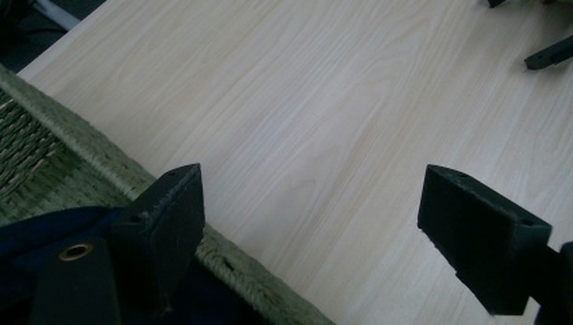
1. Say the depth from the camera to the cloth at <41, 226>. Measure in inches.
Depth: 6.0in.
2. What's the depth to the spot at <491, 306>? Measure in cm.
It's about 7.1cm away.
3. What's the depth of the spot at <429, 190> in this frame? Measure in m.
0.094m or so.
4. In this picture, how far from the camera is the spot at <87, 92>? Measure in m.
0.335m or so.
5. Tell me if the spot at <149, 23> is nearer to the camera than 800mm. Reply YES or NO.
YES
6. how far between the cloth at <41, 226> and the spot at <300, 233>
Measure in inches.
7.1in or so.
